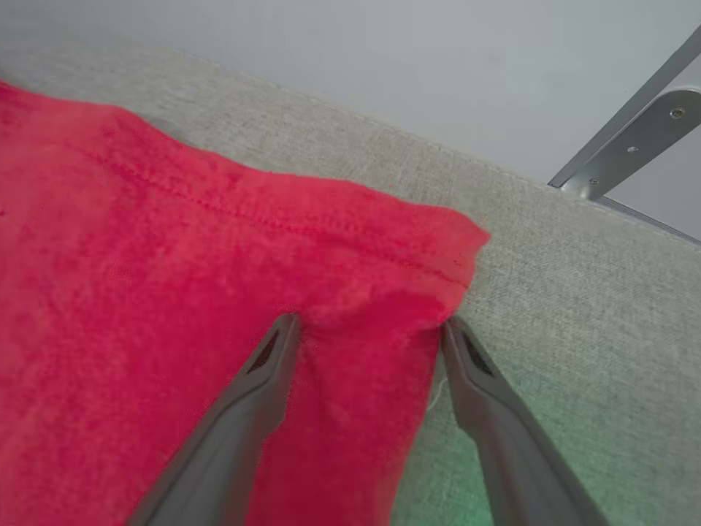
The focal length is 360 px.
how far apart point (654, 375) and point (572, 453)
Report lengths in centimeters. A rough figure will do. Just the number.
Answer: 5
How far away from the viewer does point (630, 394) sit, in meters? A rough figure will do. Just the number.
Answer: 0.13
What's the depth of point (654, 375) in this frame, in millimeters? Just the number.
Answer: 130
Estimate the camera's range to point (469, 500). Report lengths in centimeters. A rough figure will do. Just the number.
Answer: 11
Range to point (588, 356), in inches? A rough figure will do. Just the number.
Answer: 5
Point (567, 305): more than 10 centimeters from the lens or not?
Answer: Yes.
